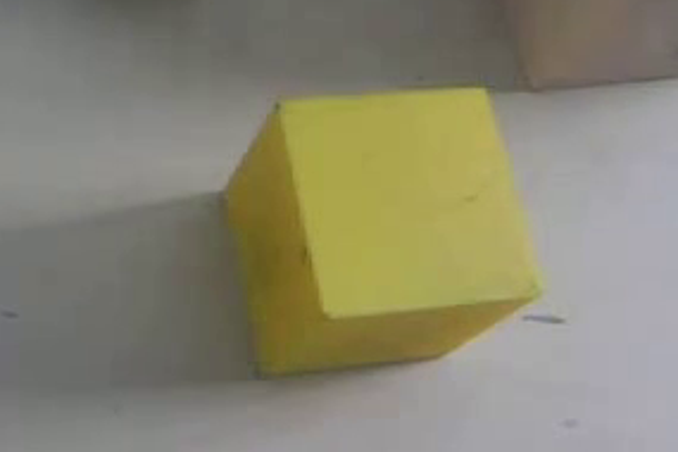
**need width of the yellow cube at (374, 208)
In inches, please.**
3.2 in

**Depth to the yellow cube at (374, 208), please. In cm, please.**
29.4 cm

